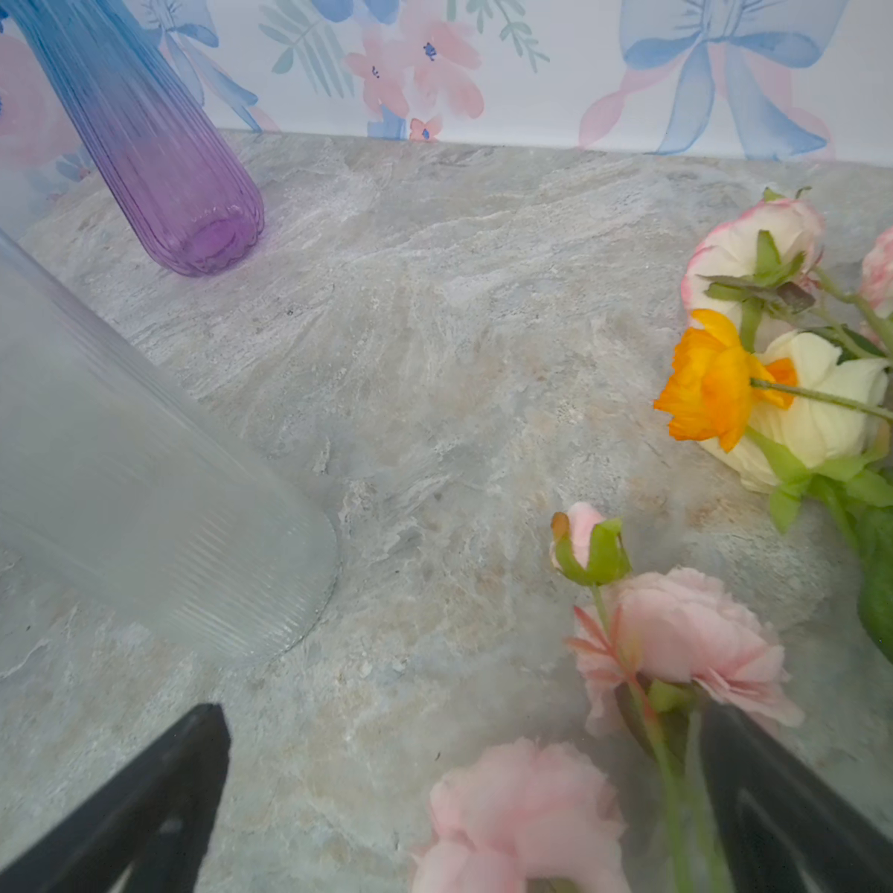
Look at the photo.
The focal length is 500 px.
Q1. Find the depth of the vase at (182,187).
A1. 395 millimeters

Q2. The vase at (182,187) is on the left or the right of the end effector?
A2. Left

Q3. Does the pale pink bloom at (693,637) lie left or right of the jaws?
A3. Right

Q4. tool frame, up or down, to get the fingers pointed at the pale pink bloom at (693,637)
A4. Down

